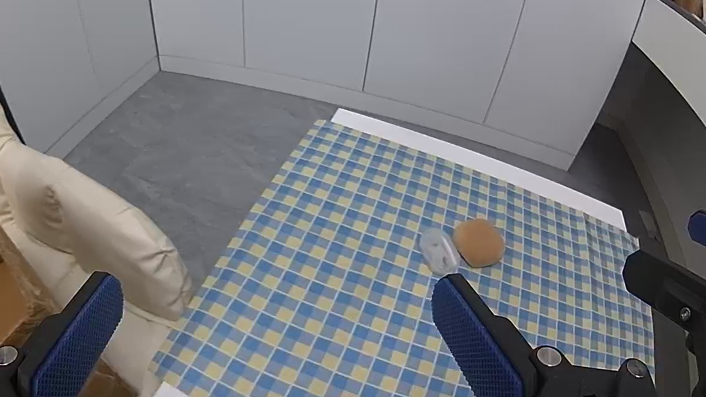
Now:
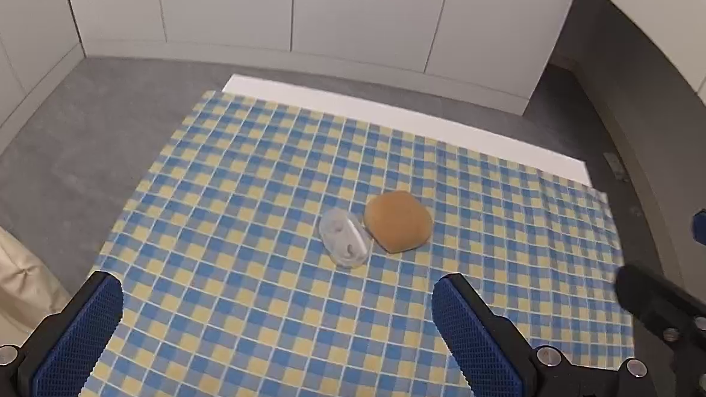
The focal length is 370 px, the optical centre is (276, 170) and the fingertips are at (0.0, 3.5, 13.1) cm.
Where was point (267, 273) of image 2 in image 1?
[378, 274]
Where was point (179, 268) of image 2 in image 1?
[304, 264]
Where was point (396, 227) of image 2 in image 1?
[478, 247]
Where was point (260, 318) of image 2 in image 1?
[373, 310]
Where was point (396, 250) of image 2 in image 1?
[477, 265]
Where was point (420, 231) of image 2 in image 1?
[496, 252]
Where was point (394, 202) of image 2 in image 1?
[476, 227]
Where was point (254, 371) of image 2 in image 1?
[367, 352]
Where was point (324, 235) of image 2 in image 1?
[423, 248]
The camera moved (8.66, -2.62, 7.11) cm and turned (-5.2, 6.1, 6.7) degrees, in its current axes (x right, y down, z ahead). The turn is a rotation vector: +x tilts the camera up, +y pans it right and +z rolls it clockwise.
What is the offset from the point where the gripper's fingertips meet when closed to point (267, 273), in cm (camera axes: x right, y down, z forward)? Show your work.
In image 1: (378, 274)
Lens distortion: too large to triangulate
Estimated depth ≈ 31.9 cm
Right of the camera ≈ -0.8 cm
Down from the camera ≈ 9.1 cm
From the fingertips = (right, down, depth) − fingertips = (-0.8, 9.1, 31.9) − (0.0, 3.5, 13.1) = (-0.8, 5.6, 18.8) cm
Between the fingers? no
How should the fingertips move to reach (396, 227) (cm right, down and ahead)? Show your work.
In image 1: (478, 247)
Lens distortion: too large to triangulate
Estimated depth ≈ 33.3 cm
Right of the camera ≈ 11.3 cm
Down from the camera ≈ 5.3 cm
From the fingertips = (right, down, depth) − fingertips = (11.3, 5.3, 33.3) − (0.0, 3.5, 13.1) = (11.3, 1.8, 20.2) cm
Between the fingers? no
